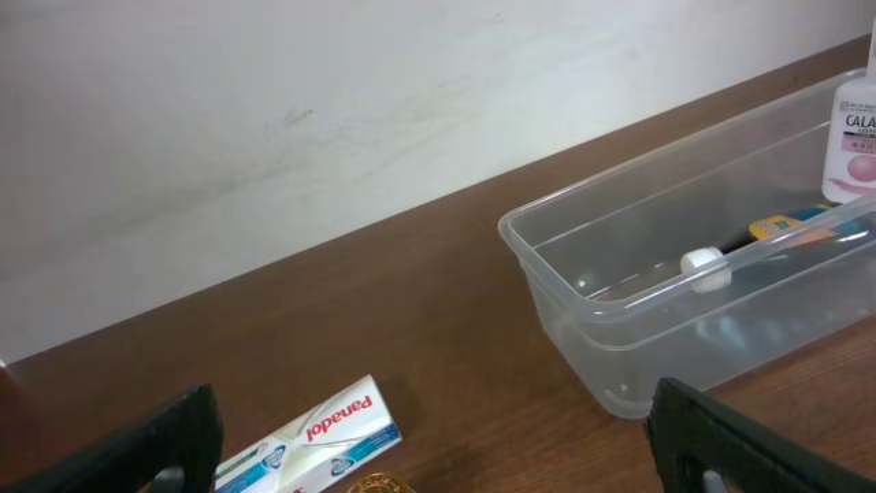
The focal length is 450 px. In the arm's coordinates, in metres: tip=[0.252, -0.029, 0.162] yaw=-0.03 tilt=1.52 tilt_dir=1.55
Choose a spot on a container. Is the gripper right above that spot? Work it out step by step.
Container: pixel (600, 237)
Going straight down, the gripper lands: below the image
Gap right in the image ≈ 0.089 m
Gap up in the image ≈ 0.215 m
Image right, in the arm's axes = (cos(yaw), sin(yaw)) = (cos(-0.03), sin(-0.03)) = (1.000, -0.030)
Image up, in the arm's axes = (-sin(yaw), cos(yaw)) = (0.030, 1.000)
Move = gap right * image right + gap up * image up = 0.089 * (1.000, -0.030) + 0.215 * (0.030, 1.000) = (0.095, 0.212) m
Target = tip + move = (0.252, -0.029) + (0.095, 0.212) = (0.347, 0.183) m
Distance to move = sqrt(0.095^2 + 0.212^2) = 0.232 m
Lined up (within 0.02 m)? 0.232 >= 0.02, so no
